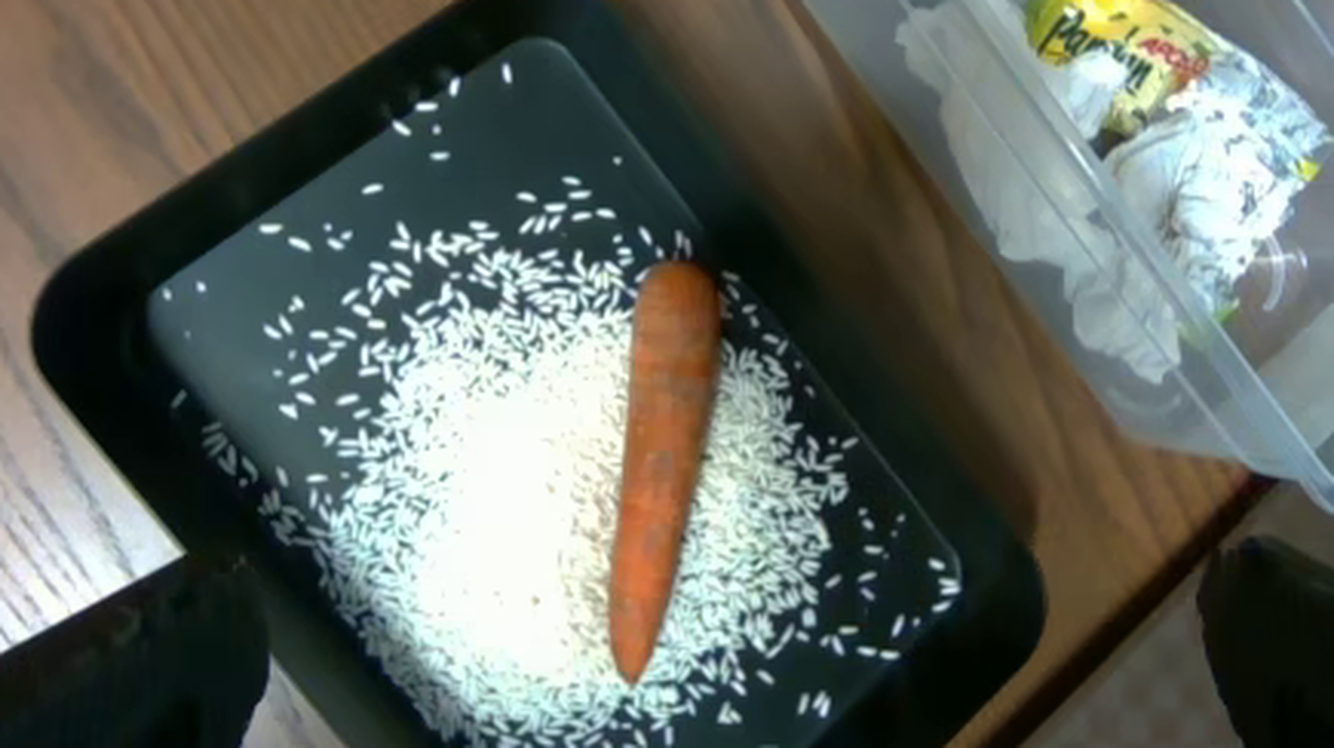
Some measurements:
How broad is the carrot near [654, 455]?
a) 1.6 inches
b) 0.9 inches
b
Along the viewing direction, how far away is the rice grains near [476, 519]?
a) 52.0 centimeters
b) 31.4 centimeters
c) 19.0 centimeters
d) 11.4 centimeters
b
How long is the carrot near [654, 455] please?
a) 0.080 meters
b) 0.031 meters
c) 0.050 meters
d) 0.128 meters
d
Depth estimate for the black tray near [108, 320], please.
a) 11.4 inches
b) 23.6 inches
a
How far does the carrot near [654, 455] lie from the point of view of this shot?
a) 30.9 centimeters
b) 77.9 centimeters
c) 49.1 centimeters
a
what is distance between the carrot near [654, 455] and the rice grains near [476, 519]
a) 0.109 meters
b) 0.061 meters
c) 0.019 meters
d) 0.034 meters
b
